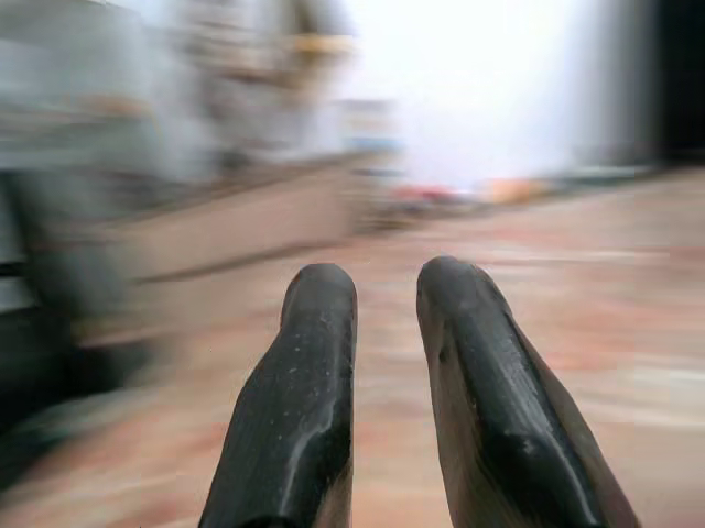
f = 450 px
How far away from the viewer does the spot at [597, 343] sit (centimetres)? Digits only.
37.1

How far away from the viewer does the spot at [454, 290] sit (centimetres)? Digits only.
8.5

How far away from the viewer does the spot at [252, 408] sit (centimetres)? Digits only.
5.9

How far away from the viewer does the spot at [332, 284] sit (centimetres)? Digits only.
8.6

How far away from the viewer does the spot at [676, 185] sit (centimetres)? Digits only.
87.9

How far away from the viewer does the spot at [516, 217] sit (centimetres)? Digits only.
88.1

